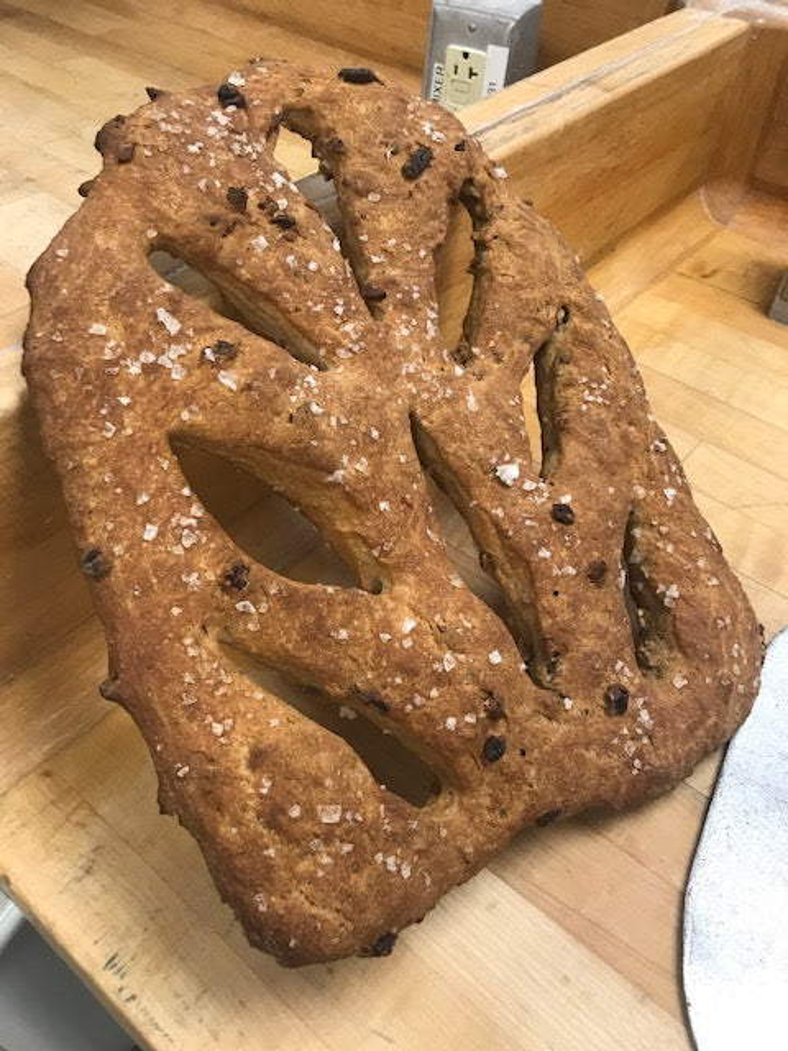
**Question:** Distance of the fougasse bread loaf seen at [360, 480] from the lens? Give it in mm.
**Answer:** Approximately 465 mm

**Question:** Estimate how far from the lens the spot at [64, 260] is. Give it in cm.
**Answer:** Approximately 45.3 cm

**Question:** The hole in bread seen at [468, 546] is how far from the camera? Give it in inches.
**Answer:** Approximately 22.7 in

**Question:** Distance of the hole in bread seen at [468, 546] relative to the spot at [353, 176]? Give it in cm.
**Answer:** Approximately 15.3 cm

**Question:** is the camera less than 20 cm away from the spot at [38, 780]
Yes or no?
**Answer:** No

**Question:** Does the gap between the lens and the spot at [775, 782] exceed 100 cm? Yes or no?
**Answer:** No

